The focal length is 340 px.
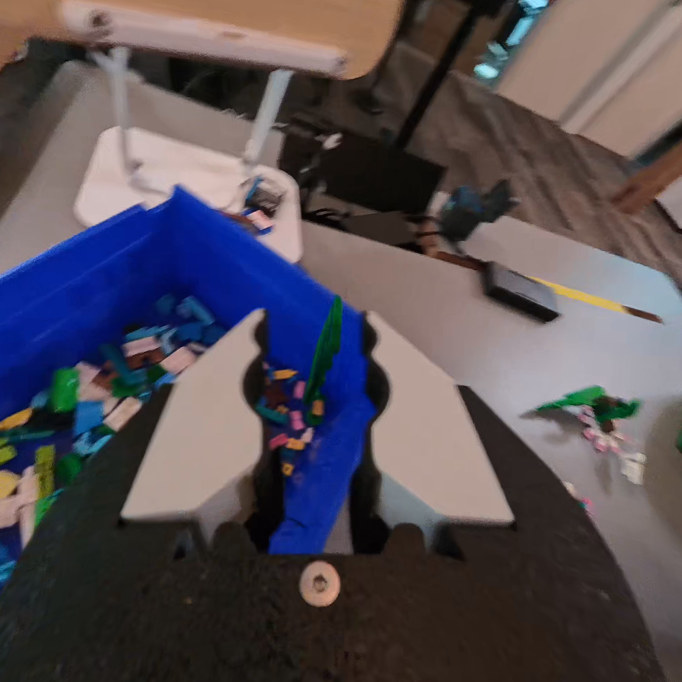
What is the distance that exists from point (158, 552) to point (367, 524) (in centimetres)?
25.1

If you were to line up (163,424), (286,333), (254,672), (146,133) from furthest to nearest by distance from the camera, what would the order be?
(146,133) > (286,333) > (163,424) > (254,672)

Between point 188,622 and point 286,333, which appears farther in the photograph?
point 286,333

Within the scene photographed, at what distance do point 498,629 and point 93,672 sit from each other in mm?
52

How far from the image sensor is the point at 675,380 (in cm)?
63.3

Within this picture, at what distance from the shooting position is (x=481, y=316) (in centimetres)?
49.5

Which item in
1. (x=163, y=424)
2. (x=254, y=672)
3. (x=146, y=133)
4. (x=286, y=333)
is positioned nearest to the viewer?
(x=254, y=672)

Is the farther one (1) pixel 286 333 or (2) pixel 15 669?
(1) pixel 286 333

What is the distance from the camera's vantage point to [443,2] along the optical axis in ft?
9.871

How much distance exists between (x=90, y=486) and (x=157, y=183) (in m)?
0.386

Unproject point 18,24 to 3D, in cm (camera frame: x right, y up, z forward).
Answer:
(-18.4, 18.0, 18.3)

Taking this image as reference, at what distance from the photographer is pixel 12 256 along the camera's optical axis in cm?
26.4

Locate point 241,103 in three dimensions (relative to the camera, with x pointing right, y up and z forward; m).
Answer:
(-0.523, 1.218, 1.736)

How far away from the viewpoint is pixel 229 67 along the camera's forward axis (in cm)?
182.8

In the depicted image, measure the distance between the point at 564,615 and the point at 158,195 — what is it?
1.401 ft

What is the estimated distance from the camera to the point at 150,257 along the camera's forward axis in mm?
254

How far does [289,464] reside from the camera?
0.273 metres

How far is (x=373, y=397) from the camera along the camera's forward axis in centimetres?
10.9

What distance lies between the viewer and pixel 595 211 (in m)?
3.041

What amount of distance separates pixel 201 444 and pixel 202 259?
0.237 m

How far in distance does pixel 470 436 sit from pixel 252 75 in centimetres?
241.6

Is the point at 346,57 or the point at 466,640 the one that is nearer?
the point at 466,640

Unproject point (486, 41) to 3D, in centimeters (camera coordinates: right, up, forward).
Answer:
(130.4, 272.7, 327.5)
